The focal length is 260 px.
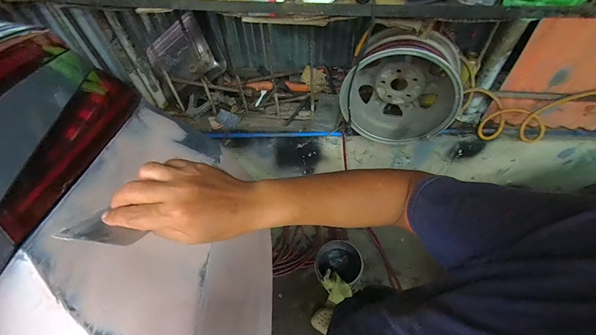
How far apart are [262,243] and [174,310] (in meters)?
0.214

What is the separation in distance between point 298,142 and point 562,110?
109.8 cm

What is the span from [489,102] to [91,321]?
1400mm

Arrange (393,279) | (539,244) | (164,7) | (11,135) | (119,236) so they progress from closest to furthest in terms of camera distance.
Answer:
(539,244)
(119,236)
(11,135)
(164,7)
(393,279)

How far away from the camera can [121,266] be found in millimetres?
332

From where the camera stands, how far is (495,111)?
45.59 inches

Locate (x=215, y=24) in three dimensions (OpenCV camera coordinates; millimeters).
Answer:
(-374, -646, 1194)

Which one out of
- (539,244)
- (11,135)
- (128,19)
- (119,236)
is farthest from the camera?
(128,19)

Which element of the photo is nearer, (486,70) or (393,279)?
(486,70)

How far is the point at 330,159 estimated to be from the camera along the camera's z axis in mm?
1375

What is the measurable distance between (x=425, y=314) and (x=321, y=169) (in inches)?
46.04

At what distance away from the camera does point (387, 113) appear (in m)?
1.106

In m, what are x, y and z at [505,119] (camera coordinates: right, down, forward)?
(0.909, -0.209, 1.158)

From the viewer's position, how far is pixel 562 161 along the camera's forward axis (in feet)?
3.863

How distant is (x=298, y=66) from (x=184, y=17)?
524 mm

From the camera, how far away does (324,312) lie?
140.9 cm

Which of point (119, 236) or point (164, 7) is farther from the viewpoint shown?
point (164, 7)

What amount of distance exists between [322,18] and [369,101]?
0.502 m

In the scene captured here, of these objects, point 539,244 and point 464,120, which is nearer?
point 539,244

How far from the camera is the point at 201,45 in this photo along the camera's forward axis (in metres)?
1.058

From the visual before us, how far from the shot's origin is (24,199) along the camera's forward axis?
0.281 metres

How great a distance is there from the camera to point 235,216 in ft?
0.965

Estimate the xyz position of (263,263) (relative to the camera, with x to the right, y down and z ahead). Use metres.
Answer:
(-0.068, 0.191, 0.528)
